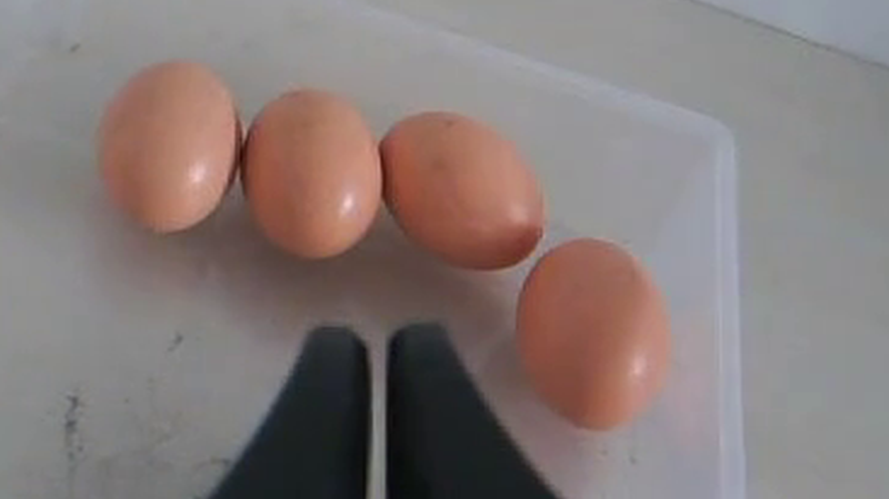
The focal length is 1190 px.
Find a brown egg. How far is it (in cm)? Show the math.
Position in the image: (589, 308)
Edges: (532, 272), (654, 394)
Apparent span = √((654 − 532)² + (394 − 272)²) = 173 px
Actual span ≈ 4.8 cm
Depth = focal length × actual span ÷ apparent span = 1190 × 4.8 ÷ 173 = 33.0 cm
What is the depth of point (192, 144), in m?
0.349
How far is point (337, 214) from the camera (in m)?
0.350
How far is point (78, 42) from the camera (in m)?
0.438
